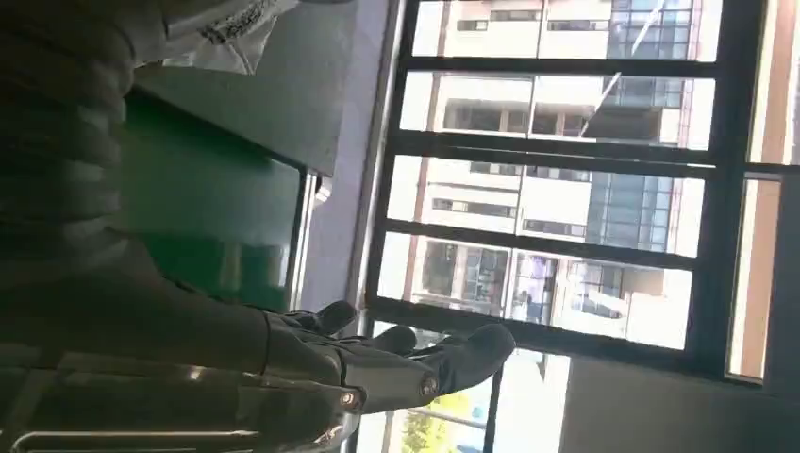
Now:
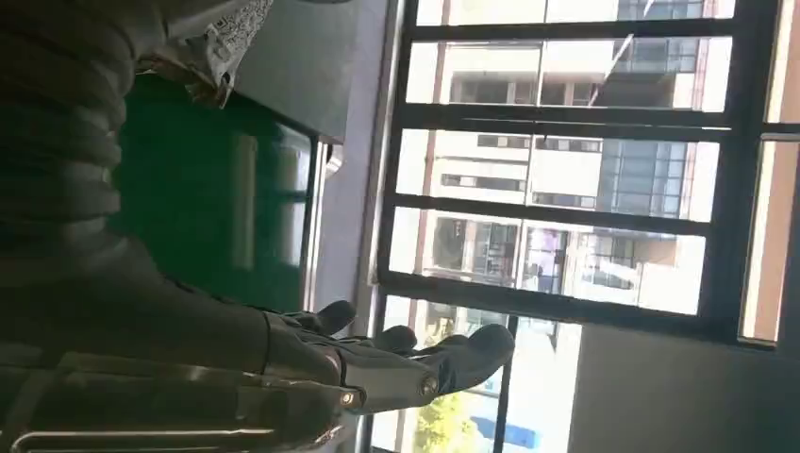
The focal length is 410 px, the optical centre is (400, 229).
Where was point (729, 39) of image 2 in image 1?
[712, 81]
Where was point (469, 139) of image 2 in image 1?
[461, 165]
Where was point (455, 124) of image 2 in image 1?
[447, 152]
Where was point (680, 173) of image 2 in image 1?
[667, 204]
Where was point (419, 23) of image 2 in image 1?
[415, 53]
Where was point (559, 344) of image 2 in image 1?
[548, 374]
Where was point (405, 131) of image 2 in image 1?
[397, 157]
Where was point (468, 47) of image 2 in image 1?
[462, 77]
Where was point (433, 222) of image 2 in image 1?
[424, 246]
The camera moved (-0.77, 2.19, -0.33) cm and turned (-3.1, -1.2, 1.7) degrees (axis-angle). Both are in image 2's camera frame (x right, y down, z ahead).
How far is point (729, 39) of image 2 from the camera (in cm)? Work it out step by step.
Match in image 1: (712, 81)
Lens distortion: small
Corrected for the turn = (712, 81) rotated by (3.1, 1.2, -1.7) degrees = (728, 43)
Disparity in y = 43 - 39 = 4 px, too small to triangulate
Depth by eye ≈ 210.9 cm
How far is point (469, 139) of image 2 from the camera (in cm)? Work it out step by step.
Match in image 1: (461, 165)
Lens distortion: small
Corrected for the turn = (461, 165) rotated by (3.1, 1.2, -1.7) degrees = (468, 140)
Disparity in x = 468 - 469 = -1 px, too small to triangulate
Depth by eye ≈ 265.7 cm
